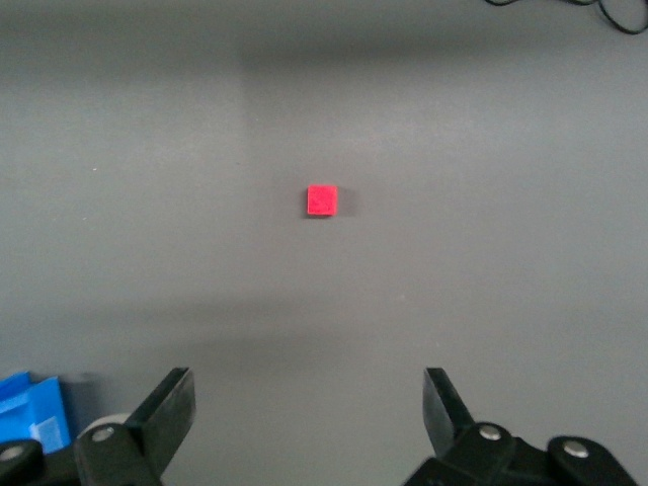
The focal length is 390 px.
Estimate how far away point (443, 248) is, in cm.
53.6
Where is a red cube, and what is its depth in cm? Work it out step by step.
Location: (322, 196)
Edges: (321, 185), (321, 215)
Apparent size = 215 - 185 = 30 px
Physical size: about 3.9 cm
Distance = focal length * physical size / apparent size = 390 * 3.9 / 30 = 50.7 cm
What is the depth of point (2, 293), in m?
0.555
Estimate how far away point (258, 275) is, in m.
0.546
